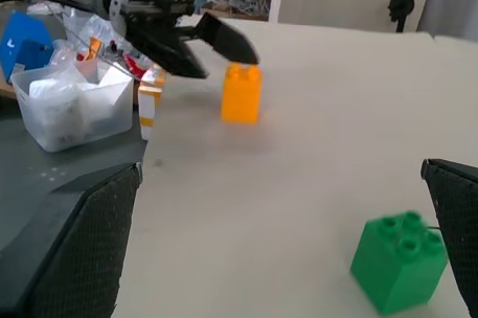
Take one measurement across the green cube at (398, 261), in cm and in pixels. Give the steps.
Physical span ≈ 5.1 cm
Opposite edges: (384, 216), (413, 306)
Apparent span = √((413 − 384)² + (306 − 216)²) = 95 px
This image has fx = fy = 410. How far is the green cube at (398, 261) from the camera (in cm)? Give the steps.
Depth = focal length × physical span / apparent span = 410 × 5.1 / 95 = 22.0 cm
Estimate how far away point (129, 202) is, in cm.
9.6
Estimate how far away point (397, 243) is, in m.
0.209
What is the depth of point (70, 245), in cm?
6.7
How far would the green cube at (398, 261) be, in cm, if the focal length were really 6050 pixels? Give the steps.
Depth = focal length × physical span / apparent span = 6050 × 5.1 / 95 = 324.8 cm
